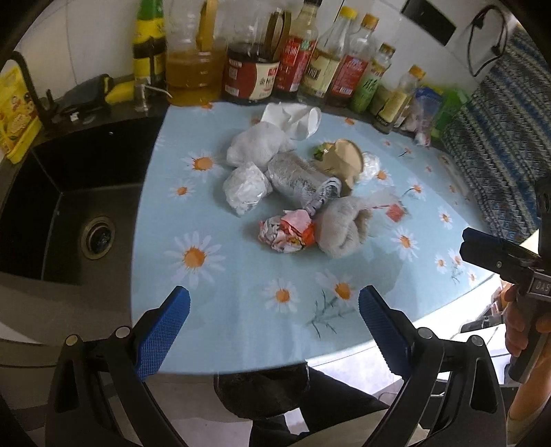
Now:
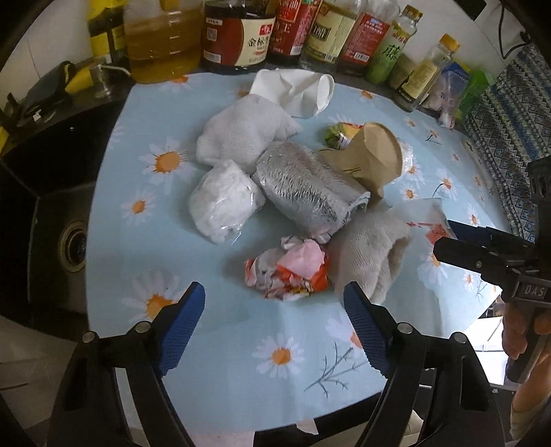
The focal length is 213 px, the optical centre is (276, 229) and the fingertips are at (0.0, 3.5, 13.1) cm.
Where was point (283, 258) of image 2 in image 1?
[284, 216]
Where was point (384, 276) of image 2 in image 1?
[353, 234]
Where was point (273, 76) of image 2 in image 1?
[277, 109]
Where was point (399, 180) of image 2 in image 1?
[371, 182]
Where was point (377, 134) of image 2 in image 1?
[346, 147]
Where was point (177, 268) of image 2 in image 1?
[210, 230]
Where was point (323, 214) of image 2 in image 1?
[308, 189]
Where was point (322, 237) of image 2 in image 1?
[309, 208]
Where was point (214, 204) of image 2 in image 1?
[242, 185]
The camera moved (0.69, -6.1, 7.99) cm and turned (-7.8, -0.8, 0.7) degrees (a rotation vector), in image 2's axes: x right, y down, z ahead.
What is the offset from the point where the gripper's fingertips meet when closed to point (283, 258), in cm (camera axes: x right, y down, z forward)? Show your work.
In image 1: (284, 216)
Lens distortion: small
Corrected for the turn = (284, 216) rotated by (7.8, 0.8, -0.7) degrees = (287, 186)
Disparity in y = 186 - 258 = -72 px
Pixels from centre = 186 - 229 = -43 px
Depth = (focal length * move down - pixels from centre * move ahead) / disparity = (213 * (-6.1) - (-43) * 7.99) / (-72) = (-1299.3 - (-343.57)) / (-72) = -955.73 / (-72) = 13.3 cm
Right of the camera = (x - centre x) * depth / focal length = (283 - 276) * 13.3 / 213 = 0.4 cm
Down from the camera = (y - centre y) * depth / focal length = (258 - 229) * 13.3 / 213 = 1.8 cm
Offset = (right, down, depth) - fingertips = (0.4, 1.8, 13.3) - (0.0, 3.5, 13.1) = (0.4, -1.7, 0.2) cm
Between the fingers? maybe
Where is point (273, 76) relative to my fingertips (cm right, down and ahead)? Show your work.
In image 1: (277, 109)
Lens distortion: too large to triangulate
Estimated depth ≈ 20.3 cm
Right of the camera ≈ -0.4 cm
Down from the camera ≈ -18.0 cm
Offset = (right, down, depth) - fingertips = (-0.4, -18.0, 20.3) - (0.0, 3.5, 13.1) = (-0.4, -21.5, 7.2) cm
Between the fingers? no
